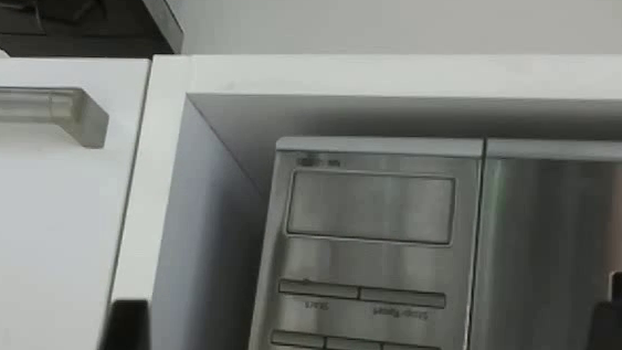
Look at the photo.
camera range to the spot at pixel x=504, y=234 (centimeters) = 33
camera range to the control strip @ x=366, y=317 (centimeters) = 33
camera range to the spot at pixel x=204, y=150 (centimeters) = 39
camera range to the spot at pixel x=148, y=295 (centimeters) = 34
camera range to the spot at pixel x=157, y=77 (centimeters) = 37
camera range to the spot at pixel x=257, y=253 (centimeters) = 49
